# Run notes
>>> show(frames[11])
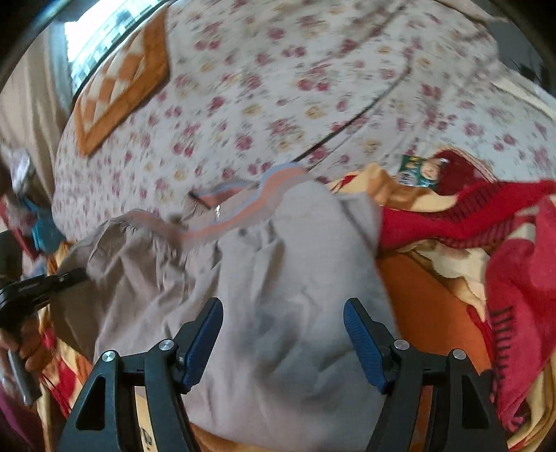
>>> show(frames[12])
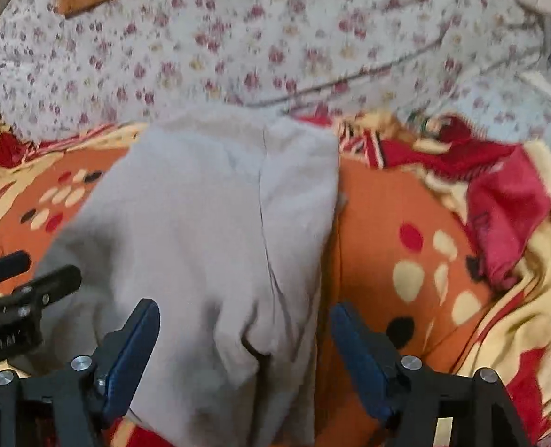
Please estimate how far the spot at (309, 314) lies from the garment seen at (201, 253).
7.6 centimeters
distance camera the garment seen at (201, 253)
17.8 centimeters
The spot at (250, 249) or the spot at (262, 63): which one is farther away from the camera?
The spot at (262, 63)
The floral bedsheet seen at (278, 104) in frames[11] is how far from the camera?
28.5 centimeters
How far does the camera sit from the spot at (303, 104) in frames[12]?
45.7 centimeters
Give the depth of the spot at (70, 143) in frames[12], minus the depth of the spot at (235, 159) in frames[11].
16.6 centimeters
